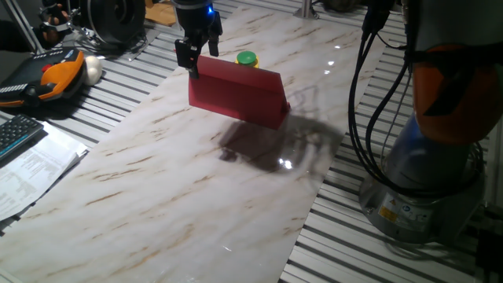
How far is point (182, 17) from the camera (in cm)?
72.2
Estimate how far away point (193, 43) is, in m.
0.76
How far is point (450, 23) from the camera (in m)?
0.47
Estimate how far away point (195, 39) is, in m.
0.76
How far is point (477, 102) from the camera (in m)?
0.48
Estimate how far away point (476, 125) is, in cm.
49.6
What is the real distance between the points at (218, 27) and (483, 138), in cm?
57.3
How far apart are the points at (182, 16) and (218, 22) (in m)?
0.12
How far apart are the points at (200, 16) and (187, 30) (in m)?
0.04
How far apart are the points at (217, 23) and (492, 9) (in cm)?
53.6
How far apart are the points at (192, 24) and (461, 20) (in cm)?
47.5
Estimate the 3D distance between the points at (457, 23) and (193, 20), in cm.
46.6
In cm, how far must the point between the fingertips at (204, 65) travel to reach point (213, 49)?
4.7
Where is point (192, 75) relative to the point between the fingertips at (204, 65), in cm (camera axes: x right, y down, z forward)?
-2.3, 2.9, -4.0
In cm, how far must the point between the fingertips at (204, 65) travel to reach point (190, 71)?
6.0
